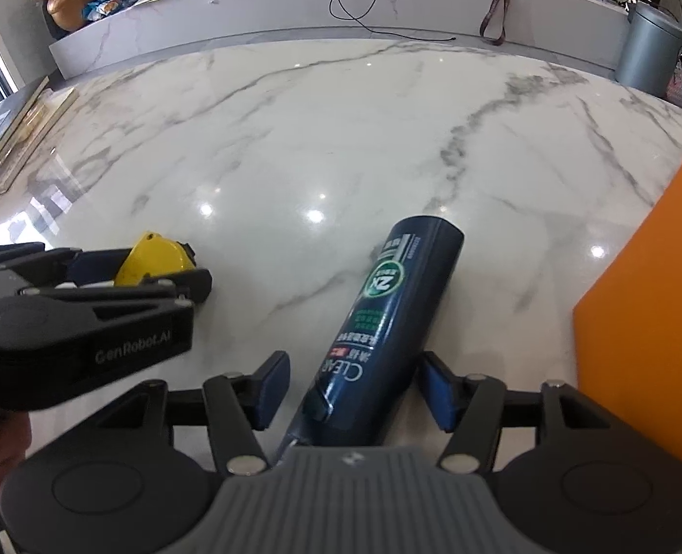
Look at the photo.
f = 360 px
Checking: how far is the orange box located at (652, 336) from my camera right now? approx. 9.2 cm
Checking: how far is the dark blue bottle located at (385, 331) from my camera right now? approx. 13.6 cm
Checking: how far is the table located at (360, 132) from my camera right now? approx. 25.3 cm
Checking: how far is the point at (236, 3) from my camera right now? approx. 121.0 cm
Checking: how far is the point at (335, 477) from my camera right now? approx. 5.7 cm
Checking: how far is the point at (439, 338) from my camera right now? approx. 16.8 cm
